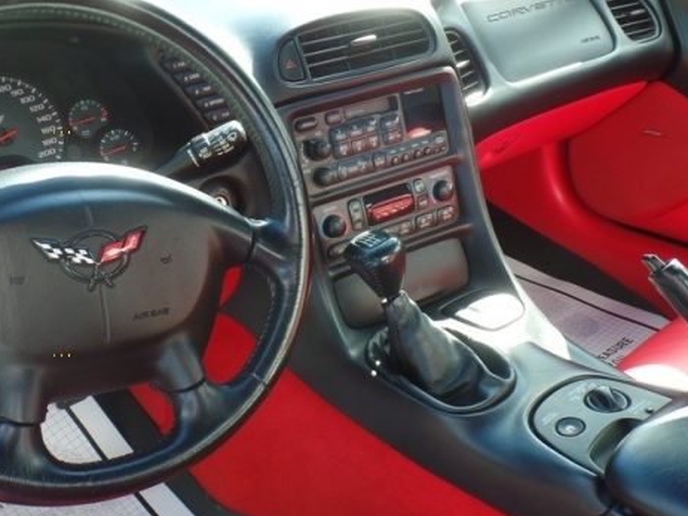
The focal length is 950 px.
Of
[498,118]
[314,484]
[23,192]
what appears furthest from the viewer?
[498,118]

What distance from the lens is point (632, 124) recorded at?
2.12 m

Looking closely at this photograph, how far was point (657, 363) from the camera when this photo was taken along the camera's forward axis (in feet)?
4.94

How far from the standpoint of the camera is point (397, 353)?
4.02 feet

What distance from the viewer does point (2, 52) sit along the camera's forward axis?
3.84ft

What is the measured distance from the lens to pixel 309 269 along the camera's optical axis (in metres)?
0.98

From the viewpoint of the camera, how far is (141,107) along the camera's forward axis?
4.26ft

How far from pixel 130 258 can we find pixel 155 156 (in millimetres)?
476

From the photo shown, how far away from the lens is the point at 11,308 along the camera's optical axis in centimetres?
83

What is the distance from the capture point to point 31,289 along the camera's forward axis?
0.83 metres

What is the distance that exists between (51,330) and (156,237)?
0.13 m

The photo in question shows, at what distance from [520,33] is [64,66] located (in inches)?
35.9

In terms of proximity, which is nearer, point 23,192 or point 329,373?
point 23,192

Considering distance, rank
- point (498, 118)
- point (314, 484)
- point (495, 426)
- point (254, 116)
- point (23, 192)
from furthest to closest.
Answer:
1. point (498, 118)
2. point (314, 484)
3. point (495, 426)
4. point (254, 116)
5. point (23, 192)

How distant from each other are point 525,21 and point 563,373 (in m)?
0.84

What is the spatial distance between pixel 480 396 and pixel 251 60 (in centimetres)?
55

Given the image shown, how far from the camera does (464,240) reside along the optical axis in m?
1.52

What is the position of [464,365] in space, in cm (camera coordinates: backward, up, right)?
(-122, -14, 15)

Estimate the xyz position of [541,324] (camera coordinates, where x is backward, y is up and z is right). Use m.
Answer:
(-1.39, -0.10, 0.29)

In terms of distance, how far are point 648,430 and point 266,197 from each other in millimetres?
554

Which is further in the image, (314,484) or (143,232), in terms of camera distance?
(314,484)

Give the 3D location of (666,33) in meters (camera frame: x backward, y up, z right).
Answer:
(-1.96, 0.46, 0.66)

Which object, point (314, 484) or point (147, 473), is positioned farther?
point (314, 484)
